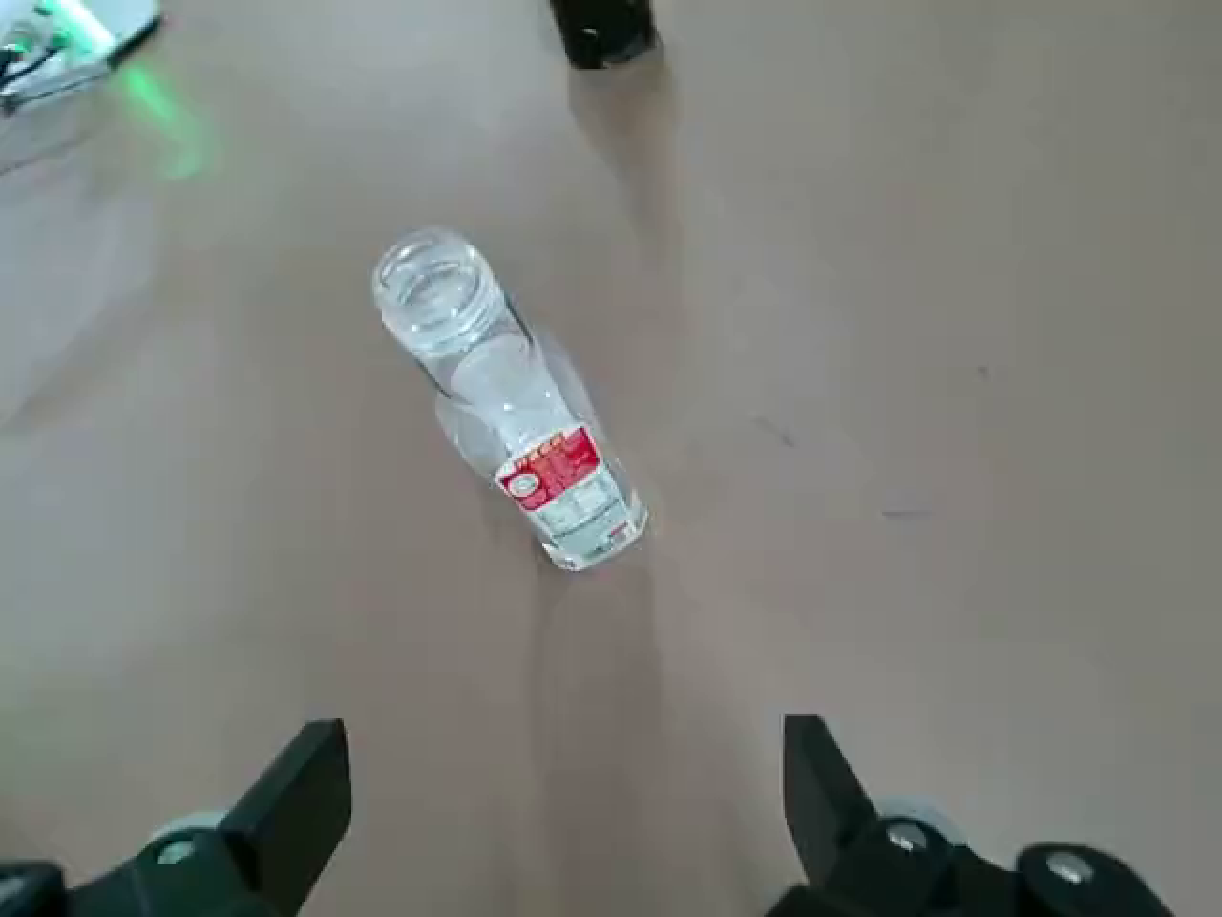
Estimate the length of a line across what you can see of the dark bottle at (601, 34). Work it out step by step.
True span ≈ 8.3 cm
Edges: (562, 34), (655, 34)
Apparent span = 655 - 562 = 93 px
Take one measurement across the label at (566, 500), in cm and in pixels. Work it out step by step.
True span ≈ 4.0 cm
Edges: (533, 521), (610, 474)
Apparent span = sqrt((610 - 533)^2 + (521 - 474)^2) = 90 px
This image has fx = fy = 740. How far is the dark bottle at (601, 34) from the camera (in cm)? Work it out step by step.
Distance from the camera = focal length * true span / apparent span = 740 * 8.3 / 93 = 66.0 cm
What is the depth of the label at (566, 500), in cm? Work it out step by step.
Distance from the camera = focal length * true span / apparent span = 740 * 4.0 / 90 = 32.9 cm
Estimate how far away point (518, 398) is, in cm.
28.3
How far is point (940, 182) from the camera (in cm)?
48.1
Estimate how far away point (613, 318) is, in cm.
49.2
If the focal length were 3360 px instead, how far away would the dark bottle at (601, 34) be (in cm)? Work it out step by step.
Distance from the camera = focal length * true span / apparent span = 3360 * 8.3 / 93 = 299.9 cm
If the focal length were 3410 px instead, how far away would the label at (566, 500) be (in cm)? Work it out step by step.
Distance from the camera = focal length * true span / apparent span = 3410 * 4.0 / 90 = 151.6 cm
